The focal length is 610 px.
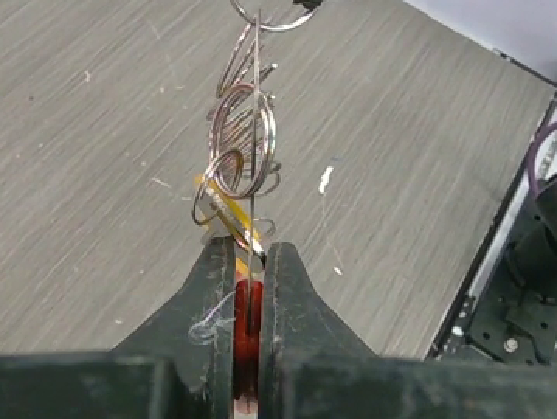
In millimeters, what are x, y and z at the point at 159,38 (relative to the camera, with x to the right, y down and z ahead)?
(-122, -175, 610)

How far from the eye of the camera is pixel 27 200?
1.625 feet

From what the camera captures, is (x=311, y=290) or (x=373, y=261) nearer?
(x=311, y=290)

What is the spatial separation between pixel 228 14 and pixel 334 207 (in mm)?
250

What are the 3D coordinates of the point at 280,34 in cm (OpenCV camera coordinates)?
(0.1, -18.7, 64.5)

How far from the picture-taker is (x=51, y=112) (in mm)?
541

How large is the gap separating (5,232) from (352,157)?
316 millimetres

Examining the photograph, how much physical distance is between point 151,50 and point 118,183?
6.27 inches

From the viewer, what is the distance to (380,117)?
61.7 centimetres

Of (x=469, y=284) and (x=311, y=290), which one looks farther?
(x=469, y=284)

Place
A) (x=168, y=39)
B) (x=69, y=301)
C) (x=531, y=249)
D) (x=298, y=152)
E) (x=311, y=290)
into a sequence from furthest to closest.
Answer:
1. (x=168, y=39)
2. (x=298, y=152)
3. (x=531, y=249)
4. (x=69, y=301)
5. (x=311, y=290)

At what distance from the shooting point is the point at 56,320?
17.85 inches

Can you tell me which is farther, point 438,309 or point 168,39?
point 168,39

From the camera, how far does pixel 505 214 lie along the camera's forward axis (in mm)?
583

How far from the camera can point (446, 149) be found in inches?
24.12

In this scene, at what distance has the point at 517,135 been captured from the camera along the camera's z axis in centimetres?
64.1

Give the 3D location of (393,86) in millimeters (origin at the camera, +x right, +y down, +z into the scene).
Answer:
(121, -130, 642)

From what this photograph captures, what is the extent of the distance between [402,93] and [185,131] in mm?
235

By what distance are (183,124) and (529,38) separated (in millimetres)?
445

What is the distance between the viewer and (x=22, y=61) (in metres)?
0.562

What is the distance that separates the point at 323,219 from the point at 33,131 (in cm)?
26.9

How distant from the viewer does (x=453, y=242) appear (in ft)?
1.836

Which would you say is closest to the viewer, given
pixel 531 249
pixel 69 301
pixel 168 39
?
pixel 69 301
